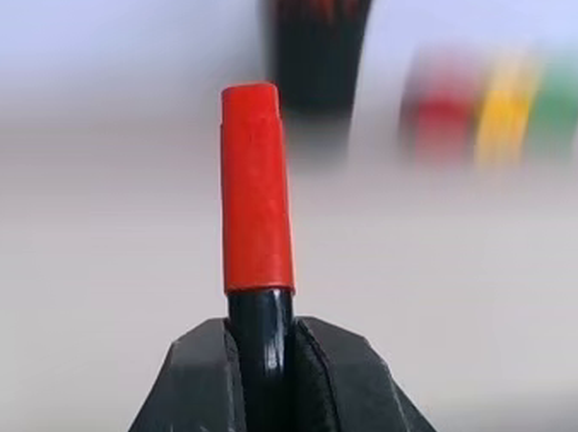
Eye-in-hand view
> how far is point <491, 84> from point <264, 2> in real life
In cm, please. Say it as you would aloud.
Twenty centimetres.
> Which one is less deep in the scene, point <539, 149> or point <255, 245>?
Point <255, 245>.
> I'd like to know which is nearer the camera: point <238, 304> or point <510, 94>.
Point <238, 304>.
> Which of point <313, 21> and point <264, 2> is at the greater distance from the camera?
Point <264, 2>.
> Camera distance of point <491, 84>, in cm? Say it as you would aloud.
Fifty-eight centimetres.
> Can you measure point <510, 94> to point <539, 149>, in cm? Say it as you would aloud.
Five centimetres.
